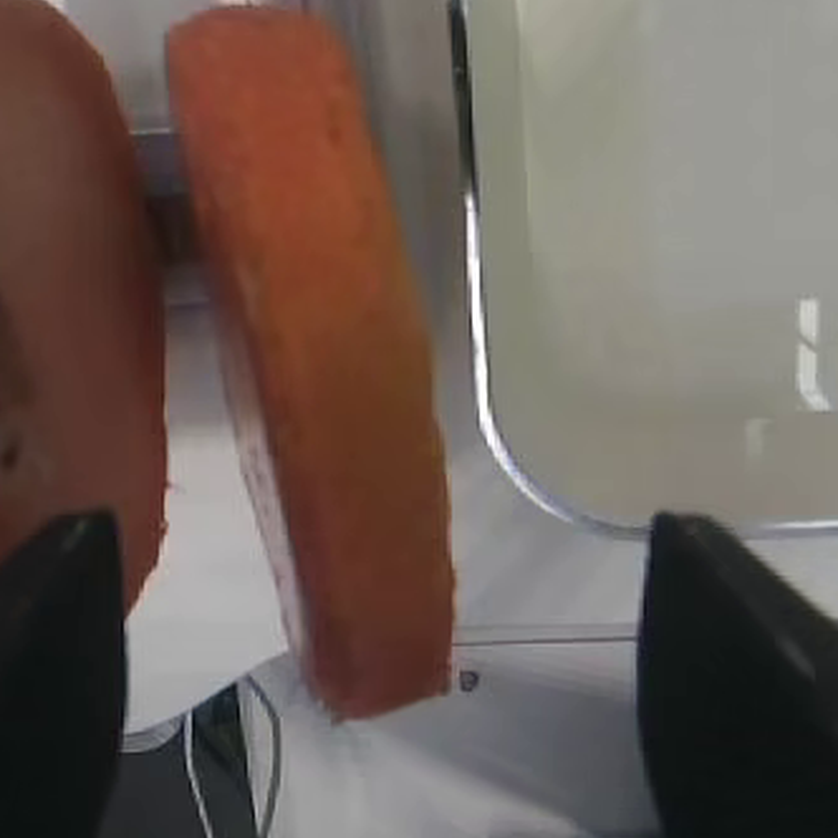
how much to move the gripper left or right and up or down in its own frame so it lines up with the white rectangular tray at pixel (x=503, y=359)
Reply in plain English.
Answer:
The in-plane displacement from the gripper axis to the white rectangular tray at pixel (x=503, y=359) amounts to 23 mm to the right and 24 mm down.
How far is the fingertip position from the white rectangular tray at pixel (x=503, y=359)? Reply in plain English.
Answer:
The gap between the jaw tips and the white rectangular tray at pixel (x=503, y=359) is about 102 mm.
